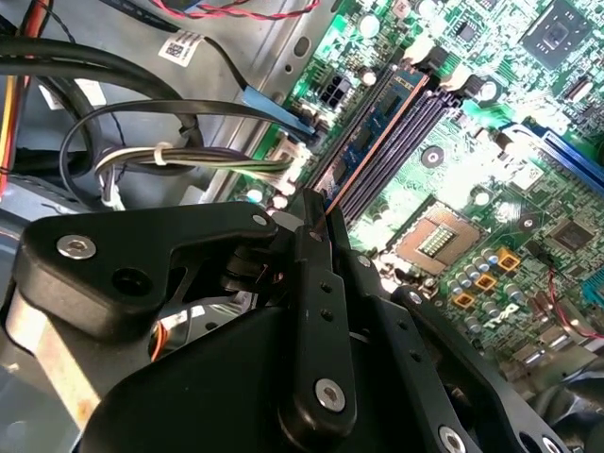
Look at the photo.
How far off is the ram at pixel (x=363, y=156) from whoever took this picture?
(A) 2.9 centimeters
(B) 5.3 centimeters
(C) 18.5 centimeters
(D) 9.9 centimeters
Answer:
C
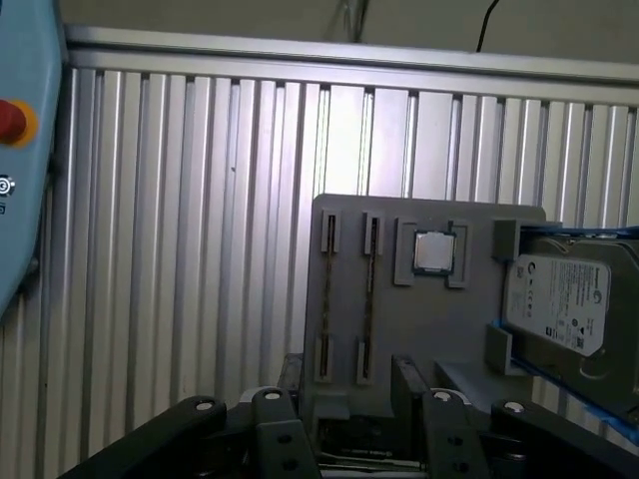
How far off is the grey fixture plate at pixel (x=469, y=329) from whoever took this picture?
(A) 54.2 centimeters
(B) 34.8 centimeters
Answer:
B
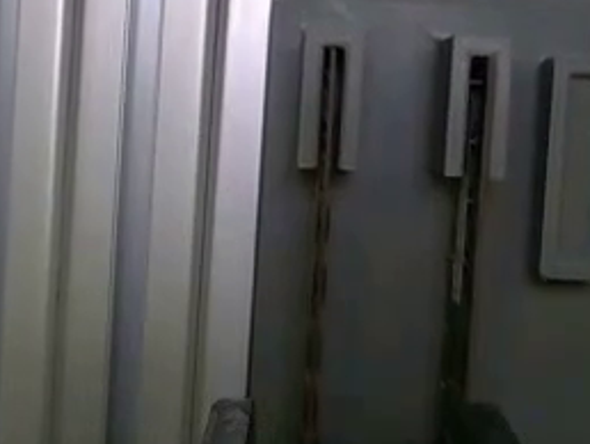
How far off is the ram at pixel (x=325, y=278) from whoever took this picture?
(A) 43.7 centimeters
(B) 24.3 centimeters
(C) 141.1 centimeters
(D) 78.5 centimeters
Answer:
B
